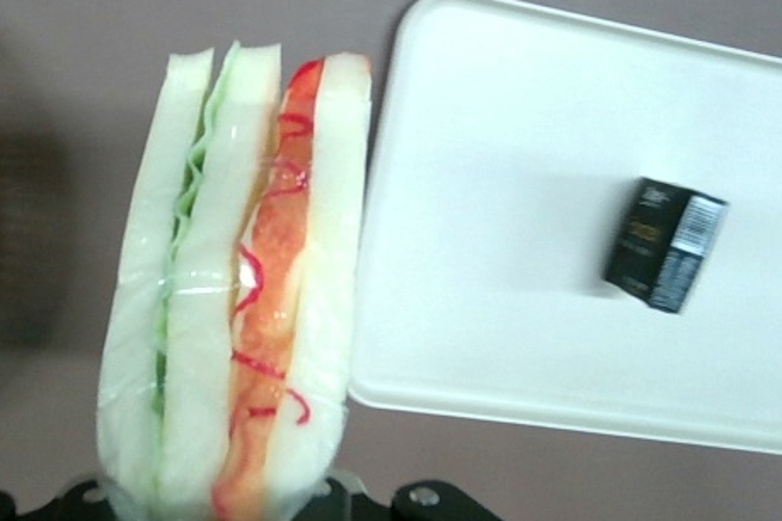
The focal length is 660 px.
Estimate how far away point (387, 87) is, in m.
0.404
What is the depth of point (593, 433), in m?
0.459
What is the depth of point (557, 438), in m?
0.457
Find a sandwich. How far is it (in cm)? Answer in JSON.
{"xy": [241, 324], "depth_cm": 10.8}
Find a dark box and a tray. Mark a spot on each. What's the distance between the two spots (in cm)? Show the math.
Dark box: pixel (663, 246), depth ≈ 39.1 cm
Tray: pixel (529, 273), depth ≈ 43.4 cm
Difference across the image ≈ 7.0 cm
Depth difference = 43.4 - 39.1 = 4.3 cm
Total distance = √(difference across the image² + depth difference²) = √(7.0² + 4.3²) = 8.2 cm
